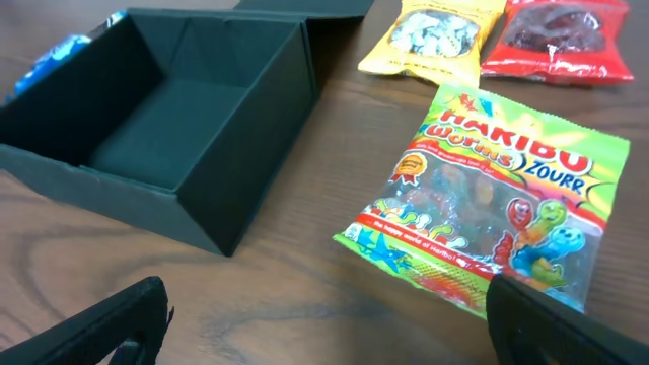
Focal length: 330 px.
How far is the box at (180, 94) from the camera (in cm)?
31.0
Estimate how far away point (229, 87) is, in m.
0.357
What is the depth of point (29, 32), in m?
0.522
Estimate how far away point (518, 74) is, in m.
0.287
